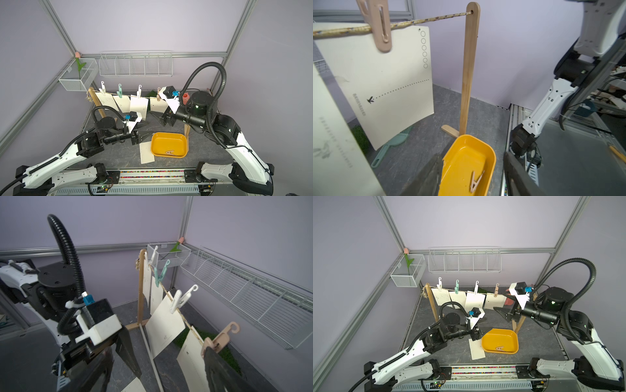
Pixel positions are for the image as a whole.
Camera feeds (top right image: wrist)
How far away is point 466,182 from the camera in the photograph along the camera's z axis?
380mm

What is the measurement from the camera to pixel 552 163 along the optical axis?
1.544 ft

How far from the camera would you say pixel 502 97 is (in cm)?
74.5

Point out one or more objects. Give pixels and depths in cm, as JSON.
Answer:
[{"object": "teal comb", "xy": [388, 146], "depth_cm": 44.1}]

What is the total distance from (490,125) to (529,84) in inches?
12.64

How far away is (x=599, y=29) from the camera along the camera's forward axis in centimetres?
21.2

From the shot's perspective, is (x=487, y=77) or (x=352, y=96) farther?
(x=487, y=77)

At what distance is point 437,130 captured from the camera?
0.53 m

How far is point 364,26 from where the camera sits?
3.95 inches

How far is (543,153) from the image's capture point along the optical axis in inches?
19.63

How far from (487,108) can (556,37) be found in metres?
0.47

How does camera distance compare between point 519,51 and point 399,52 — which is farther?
point 519,51

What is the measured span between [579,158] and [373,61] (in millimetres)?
770

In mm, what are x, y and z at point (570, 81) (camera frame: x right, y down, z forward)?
(283, -41, 311)

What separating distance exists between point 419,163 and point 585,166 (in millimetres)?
696

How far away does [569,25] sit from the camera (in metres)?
0.47

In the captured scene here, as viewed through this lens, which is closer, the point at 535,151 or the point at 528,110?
the point at 535,151

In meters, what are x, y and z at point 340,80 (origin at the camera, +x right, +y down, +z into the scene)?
(-0.122, -0.014, 0.103)
